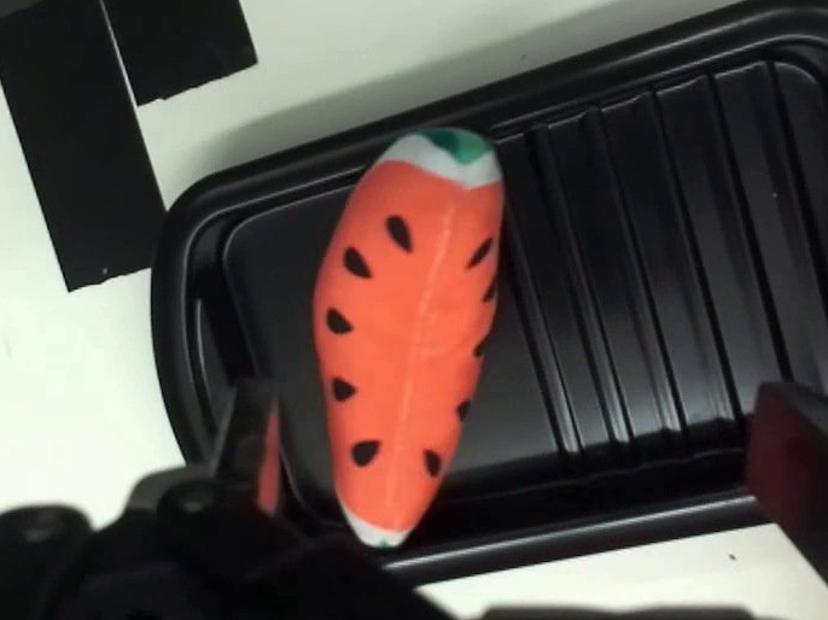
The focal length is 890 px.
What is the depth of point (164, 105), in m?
0.331
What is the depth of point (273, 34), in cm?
31.7
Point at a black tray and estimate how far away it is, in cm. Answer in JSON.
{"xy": [751, 243], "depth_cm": 28.7}
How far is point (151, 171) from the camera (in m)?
0.336
